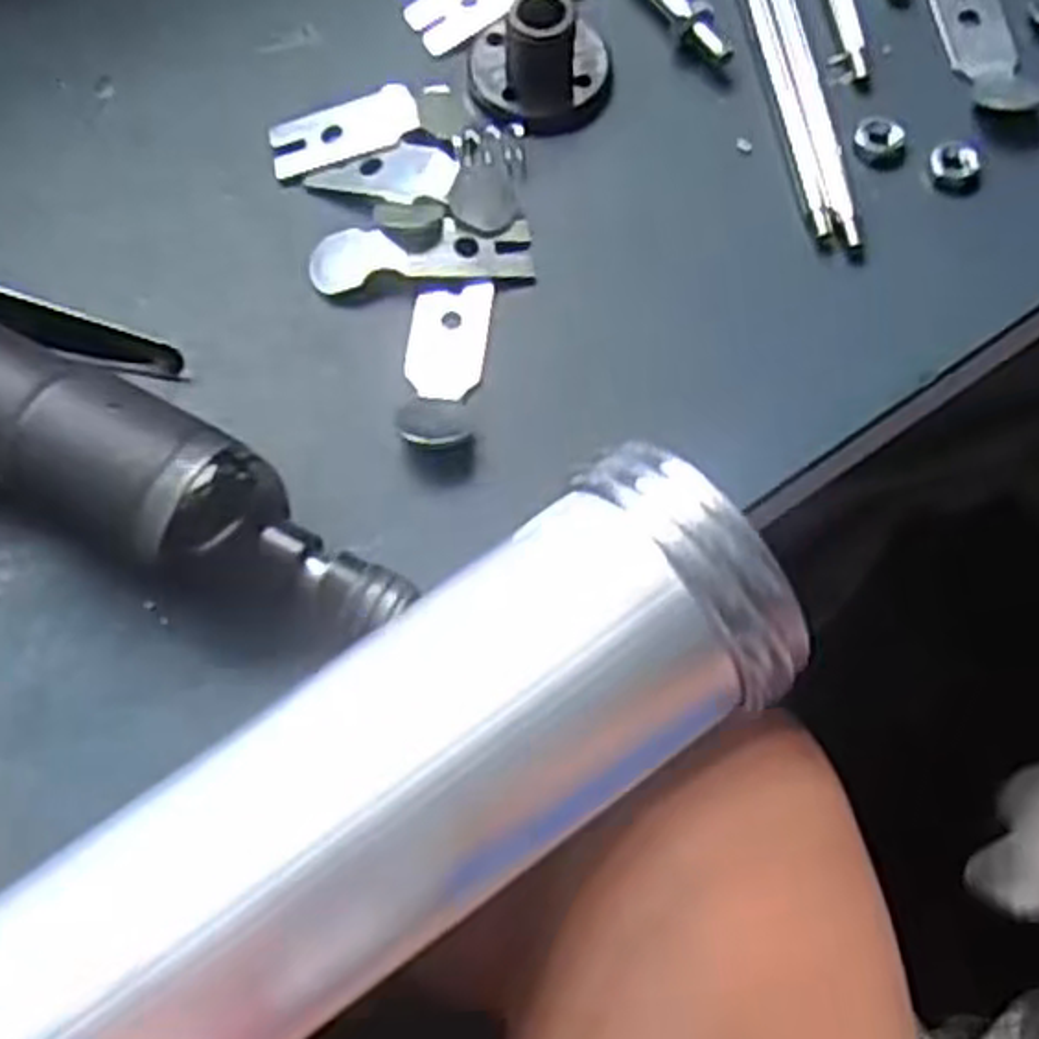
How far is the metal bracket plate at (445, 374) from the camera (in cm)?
32.5
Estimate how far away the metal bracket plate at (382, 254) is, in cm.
34.0
